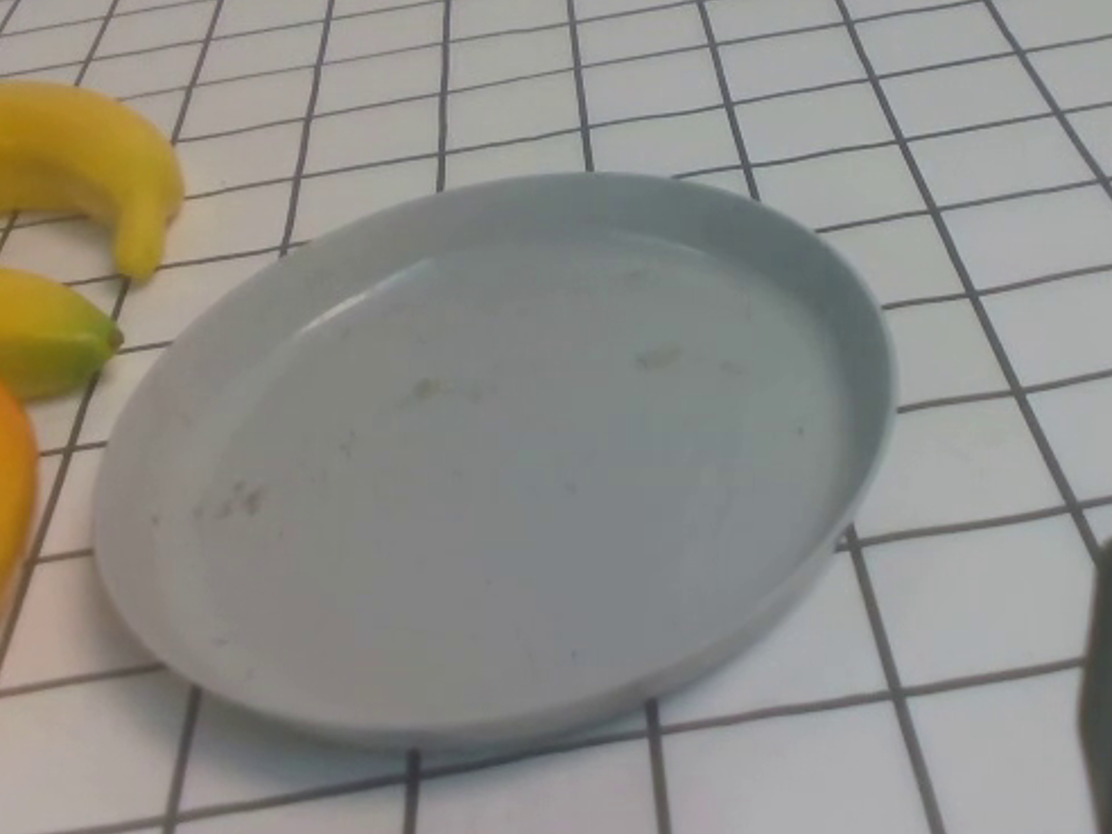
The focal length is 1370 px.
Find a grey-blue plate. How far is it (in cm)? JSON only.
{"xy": [502, 453], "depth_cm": 33.9}
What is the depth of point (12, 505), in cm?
32.2
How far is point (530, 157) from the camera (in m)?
0.447
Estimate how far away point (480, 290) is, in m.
0.392
